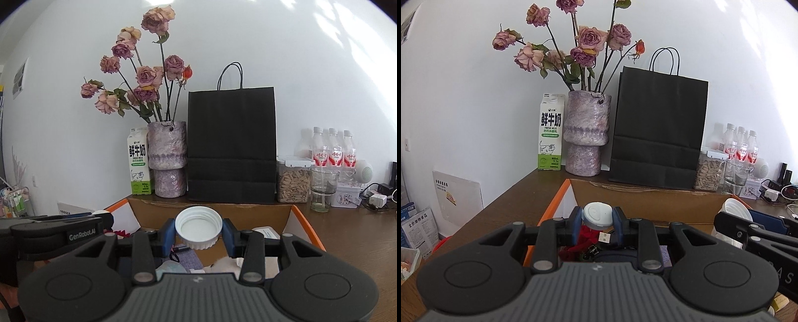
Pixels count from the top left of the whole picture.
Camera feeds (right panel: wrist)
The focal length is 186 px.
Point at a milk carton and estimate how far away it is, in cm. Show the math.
Pixel: (551, 131)
Edges: (548, 170), (553, 94)
Size in the image = sqrt((553 - 548)^2 + (170 - 94)^2) = 76 px
Actual size: about 23.3 cm
Distance from the camera = focal length * actual size / size in the image = 186 * 23.3 / 76 = 57.0 cm
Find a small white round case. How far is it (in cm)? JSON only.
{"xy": [599, 217], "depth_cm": 13.9}
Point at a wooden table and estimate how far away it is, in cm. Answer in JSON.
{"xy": [518, 198], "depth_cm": 36.7}
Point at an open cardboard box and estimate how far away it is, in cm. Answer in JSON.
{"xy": [639, 202], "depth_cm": 31.3}
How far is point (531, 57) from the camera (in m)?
0.357
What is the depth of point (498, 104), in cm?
61.3
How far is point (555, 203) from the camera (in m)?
0.224
